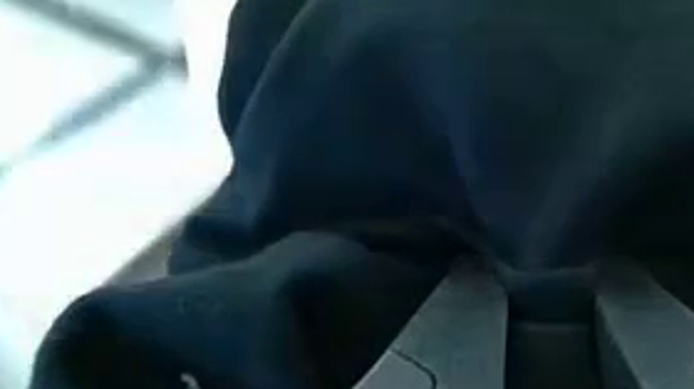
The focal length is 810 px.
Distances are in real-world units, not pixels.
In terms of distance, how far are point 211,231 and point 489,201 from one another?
0.053 meters

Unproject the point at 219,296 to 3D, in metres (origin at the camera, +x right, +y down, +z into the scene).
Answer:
(-0.018, 0.014, 0.119)

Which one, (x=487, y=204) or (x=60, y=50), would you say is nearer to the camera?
(x=487, y=204)

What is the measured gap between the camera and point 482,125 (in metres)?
0.119

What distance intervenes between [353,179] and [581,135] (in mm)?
38

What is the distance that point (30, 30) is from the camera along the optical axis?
2.591 m

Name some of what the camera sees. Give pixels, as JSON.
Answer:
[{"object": "black garment", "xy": [529, 261]}]

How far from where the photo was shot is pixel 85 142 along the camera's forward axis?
215.9 centimetres

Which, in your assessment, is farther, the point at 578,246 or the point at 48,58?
the point at 48,58

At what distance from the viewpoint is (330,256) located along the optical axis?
122mm

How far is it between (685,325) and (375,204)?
0.201ft

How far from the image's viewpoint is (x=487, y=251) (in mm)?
118

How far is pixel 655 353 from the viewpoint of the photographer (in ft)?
0.237

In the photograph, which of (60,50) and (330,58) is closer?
(330,58)

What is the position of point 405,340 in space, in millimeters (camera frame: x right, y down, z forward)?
(6, 14, 78)

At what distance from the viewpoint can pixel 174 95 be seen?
2.274 metres

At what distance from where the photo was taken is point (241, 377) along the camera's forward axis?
117 mm
